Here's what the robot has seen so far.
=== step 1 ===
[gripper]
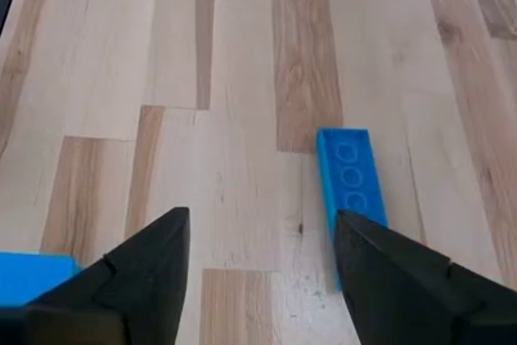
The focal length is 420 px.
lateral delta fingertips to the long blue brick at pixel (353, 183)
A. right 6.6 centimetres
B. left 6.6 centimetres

A.

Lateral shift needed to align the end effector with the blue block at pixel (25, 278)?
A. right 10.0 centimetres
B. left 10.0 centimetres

B.

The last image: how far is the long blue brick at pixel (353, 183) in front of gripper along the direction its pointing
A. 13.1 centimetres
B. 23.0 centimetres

A.

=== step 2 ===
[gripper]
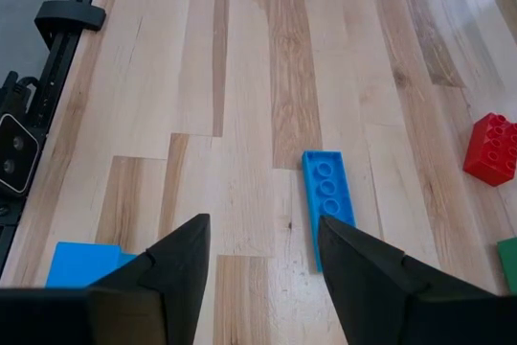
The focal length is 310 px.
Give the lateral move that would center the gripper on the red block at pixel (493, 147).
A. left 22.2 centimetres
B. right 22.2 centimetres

B.

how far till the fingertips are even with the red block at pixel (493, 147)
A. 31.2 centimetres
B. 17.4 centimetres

B.

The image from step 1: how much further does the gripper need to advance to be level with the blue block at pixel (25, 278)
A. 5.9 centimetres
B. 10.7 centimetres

A.

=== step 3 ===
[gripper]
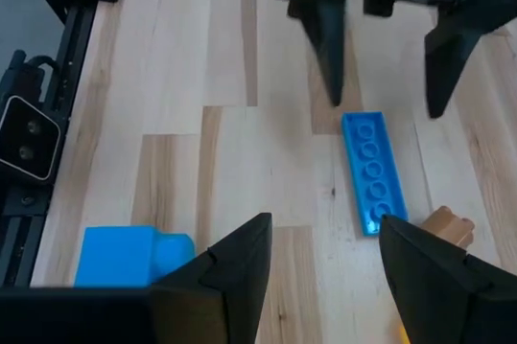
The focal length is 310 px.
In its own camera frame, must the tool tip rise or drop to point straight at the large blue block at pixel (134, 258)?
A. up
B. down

B.

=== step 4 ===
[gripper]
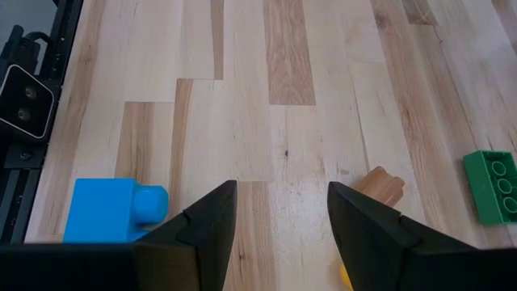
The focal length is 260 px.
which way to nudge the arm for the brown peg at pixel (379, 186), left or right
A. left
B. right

B.

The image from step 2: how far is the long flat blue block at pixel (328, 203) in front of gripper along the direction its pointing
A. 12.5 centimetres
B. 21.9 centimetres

A.

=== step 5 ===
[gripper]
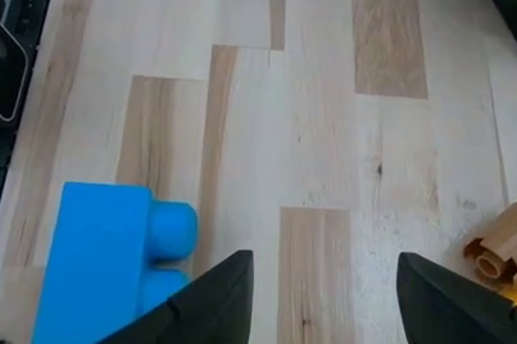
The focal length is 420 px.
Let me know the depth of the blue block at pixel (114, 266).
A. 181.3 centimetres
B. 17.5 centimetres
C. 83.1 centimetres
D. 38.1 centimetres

B.

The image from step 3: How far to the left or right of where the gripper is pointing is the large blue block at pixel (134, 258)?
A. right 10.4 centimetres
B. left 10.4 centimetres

B.

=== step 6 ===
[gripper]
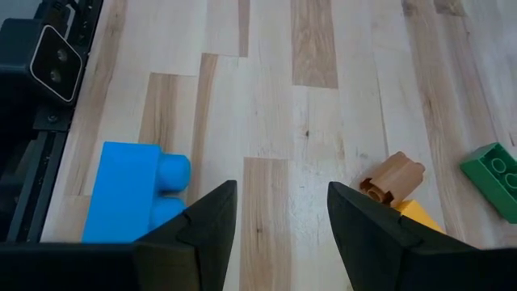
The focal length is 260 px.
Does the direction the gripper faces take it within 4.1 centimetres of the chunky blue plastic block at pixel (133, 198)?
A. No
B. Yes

A.

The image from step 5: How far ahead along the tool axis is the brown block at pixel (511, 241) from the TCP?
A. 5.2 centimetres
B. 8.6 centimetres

B.

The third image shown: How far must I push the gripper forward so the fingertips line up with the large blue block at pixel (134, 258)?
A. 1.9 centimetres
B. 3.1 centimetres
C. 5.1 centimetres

C.

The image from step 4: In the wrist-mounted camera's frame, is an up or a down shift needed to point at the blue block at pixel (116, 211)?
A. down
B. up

A.

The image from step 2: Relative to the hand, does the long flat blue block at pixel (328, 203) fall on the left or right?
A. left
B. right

B.

